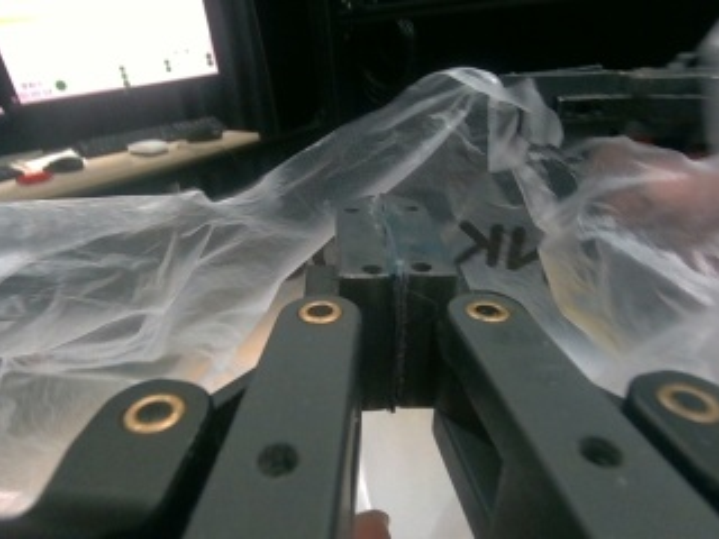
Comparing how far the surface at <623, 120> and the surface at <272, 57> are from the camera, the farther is the surface at <272, 57>.
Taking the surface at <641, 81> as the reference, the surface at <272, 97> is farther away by 1.27 meters.
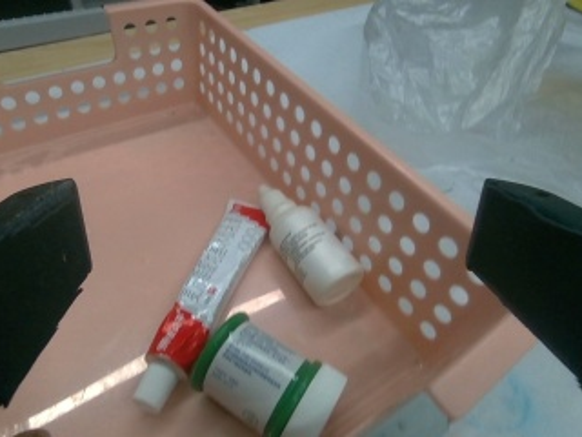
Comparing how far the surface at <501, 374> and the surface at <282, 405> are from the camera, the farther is the surface at <282, 405>.
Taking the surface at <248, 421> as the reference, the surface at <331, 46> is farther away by 0.27 meters.
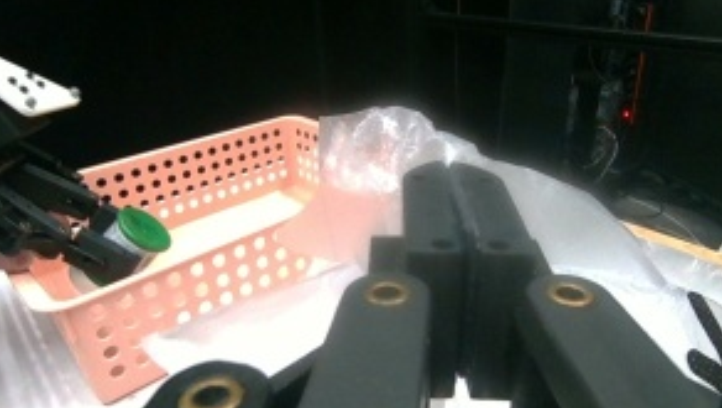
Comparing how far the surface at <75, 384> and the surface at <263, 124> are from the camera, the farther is the surface at <263, 124>.
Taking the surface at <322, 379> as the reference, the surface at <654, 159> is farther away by 1.87 meters.
